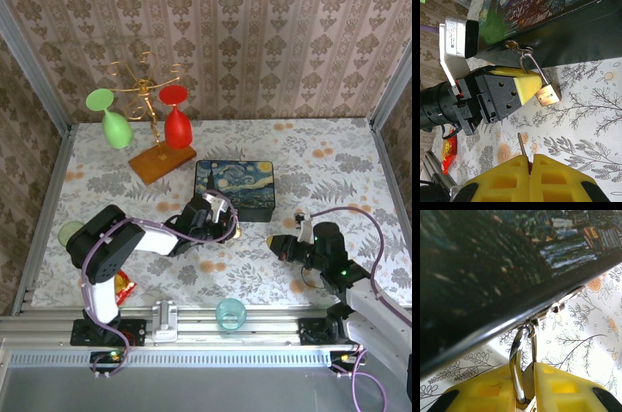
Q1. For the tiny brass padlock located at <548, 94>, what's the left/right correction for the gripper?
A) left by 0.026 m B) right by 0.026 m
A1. B

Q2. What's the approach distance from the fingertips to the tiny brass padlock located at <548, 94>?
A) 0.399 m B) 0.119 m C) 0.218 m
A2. B

